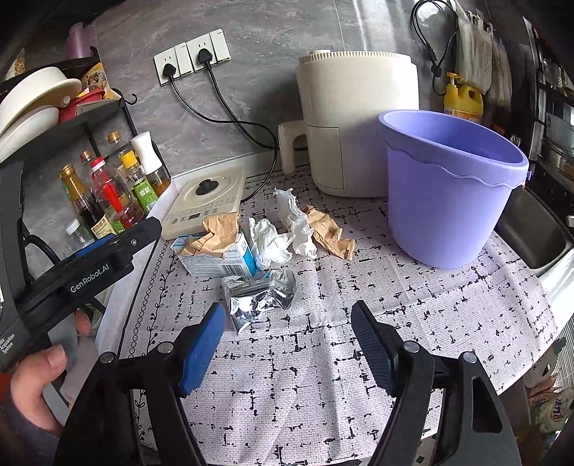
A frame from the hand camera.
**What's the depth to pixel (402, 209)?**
0.231 m

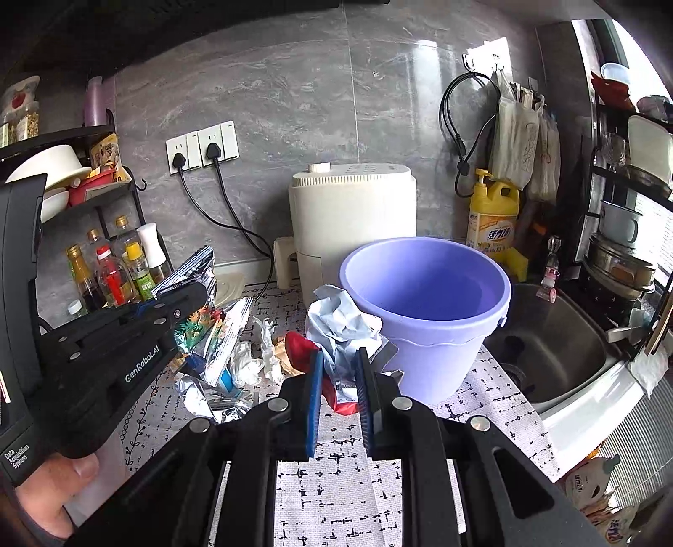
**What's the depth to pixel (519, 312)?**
0.540 m

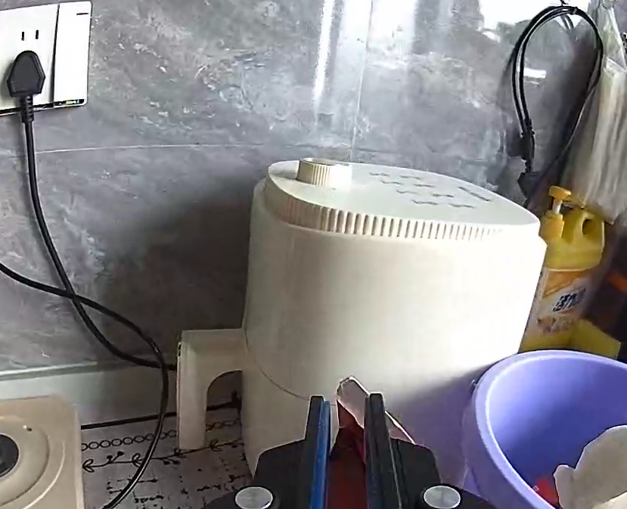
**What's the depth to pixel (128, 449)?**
0.388 m

